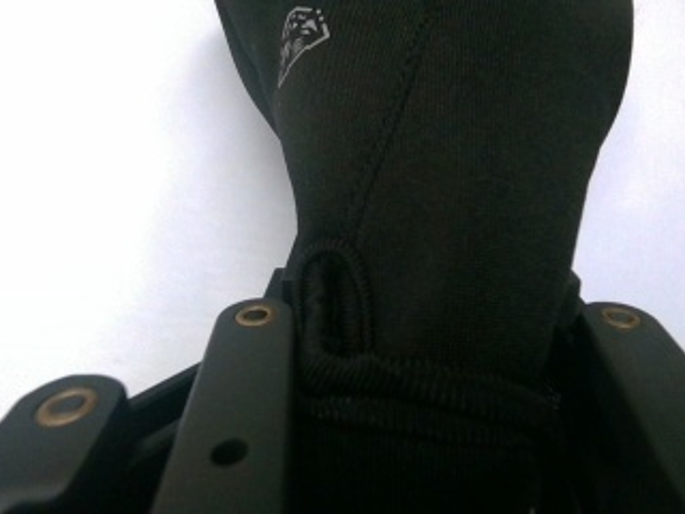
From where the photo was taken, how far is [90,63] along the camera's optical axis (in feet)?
0.518

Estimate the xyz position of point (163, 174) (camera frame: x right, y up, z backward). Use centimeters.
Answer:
(-5.4, 2.5, -14.5)

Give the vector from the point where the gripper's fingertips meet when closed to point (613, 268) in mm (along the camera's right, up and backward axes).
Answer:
(60, -1, -19)

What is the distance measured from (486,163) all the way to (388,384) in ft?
0.130

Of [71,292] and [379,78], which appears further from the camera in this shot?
[71,292]

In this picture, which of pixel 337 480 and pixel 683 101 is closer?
pixel 337 480

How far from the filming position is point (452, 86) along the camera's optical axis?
0.079 metres

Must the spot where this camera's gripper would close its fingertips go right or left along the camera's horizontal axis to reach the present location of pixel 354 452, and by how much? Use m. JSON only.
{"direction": "left", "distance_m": 0.017}

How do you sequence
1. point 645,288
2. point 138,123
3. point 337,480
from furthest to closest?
point 138,123 → point 645,288 → point 337,480

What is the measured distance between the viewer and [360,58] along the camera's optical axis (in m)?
0.083

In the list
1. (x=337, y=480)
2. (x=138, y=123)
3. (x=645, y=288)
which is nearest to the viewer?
(x=337, y=480)

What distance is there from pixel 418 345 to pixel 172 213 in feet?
0.314

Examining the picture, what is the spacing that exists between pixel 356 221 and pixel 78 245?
9.9 centimetres

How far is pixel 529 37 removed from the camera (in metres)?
0.078

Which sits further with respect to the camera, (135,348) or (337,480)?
(135,348)

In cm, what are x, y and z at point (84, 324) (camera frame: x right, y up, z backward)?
(-7.1, -1.9, -13.4)

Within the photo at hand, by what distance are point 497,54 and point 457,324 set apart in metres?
0.047

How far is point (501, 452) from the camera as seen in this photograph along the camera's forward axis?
0.220 ft

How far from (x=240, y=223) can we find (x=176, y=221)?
1.9 cm

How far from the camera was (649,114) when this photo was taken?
0.141m

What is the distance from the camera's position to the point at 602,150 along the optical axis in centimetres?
13.9

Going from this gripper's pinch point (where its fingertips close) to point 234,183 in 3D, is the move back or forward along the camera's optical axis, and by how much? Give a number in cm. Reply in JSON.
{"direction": "forward", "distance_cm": 3.3}

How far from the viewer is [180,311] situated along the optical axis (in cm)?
13.3

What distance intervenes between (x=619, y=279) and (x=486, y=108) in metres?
0.082

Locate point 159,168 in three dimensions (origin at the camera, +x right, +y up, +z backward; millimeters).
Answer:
(-55, 27, -146)

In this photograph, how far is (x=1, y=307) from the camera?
137 millimetres

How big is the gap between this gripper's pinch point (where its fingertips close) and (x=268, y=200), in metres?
0.055
